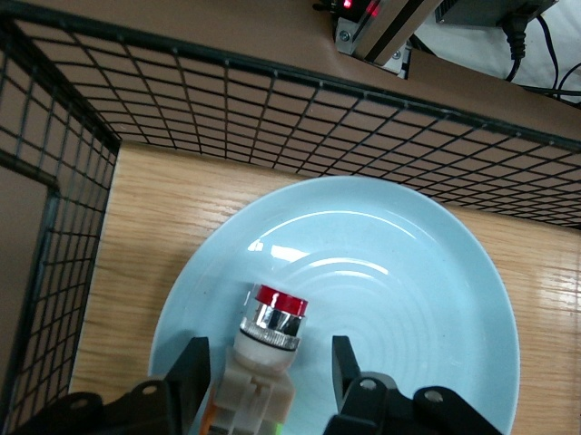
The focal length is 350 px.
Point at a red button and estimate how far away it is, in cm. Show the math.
Position in the image: (277, 299)
Edges: (257, 292), (305, 310)
Size in the image = sqrt((305 - 257)^2 + (310 - 292)^2) = 51 px
Actual size: about 2.3 cm
Depth = focal length * actual size / size in the image = 350 * 2.3 / 51 = 15.8 cm
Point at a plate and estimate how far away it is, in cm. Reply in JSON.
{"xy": [392, 275], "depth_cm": 19.5}
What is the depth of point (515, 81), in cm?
43.0
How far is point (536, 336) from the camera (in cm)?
21.8
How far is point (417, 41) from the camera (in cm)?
39.9
